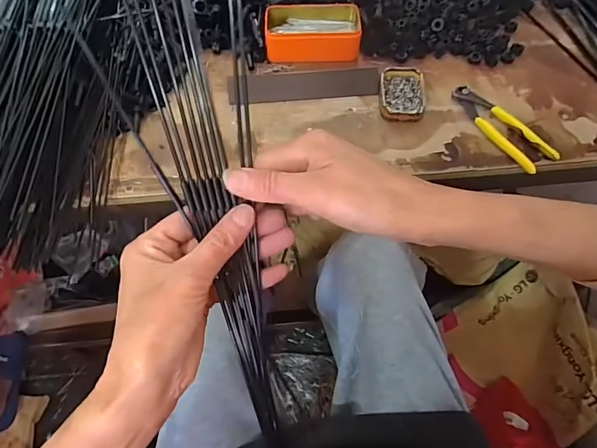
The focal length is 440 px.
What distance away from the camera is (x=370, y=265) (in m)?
0.553

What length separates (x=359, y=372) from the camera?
1.752 ft

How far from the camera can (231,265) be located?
29.7 cm

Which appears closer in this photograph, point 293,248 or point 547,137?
point 547,137

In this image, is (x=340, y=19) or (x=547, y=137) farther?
(x=340, y=19)

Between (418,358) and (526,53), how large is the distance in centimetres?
48.1

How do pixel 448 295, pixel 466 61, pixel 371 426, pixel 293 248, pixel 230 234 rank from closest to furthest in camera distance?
pixel 230 234
pixel 371 426
pixel 466 61
pixel 448 295
pixel 293 248

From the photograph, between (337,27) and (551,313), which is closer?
(337,27)

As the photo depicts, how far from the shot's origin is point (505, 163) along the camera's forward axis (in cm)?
55.5

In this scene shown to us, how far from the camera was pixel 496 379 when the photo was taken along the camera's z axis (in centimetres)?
103.6

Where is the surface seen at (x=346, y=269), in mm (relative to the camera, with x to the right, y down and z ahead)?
(62, 60, 565)

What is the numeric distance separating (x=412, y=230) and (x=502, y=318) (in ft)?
2.859

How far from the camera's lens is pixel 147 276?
258 millimetres

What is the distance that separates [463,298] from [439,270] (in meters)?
0.136

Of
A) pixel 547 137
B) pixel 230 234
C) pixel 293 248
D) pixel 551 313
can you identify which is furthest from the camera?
pixel 293 248

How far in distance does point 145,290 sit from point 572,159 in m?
0.540

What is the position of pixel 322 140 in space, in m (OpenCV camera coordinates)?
(0.015, -0.052, 0.270)

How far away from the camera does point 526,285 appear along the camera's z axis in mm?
967

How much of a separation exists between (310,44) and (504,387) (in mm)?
839

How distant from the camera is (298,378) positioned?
112.2 cm

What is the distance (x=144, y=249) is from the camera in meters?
0.272

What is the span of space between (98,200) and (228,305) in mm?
320

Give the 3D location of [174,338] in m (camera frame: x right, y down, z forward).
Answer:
(-0.070, 0.064, 0.244)
